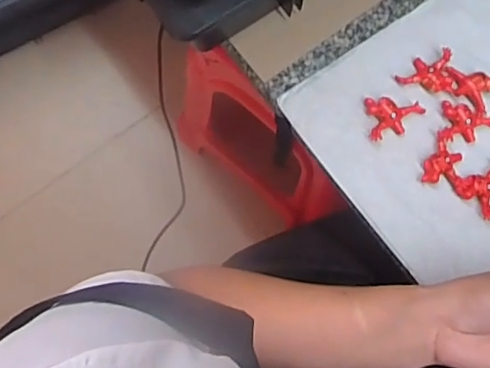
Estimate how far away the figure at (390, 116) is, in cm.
43.9
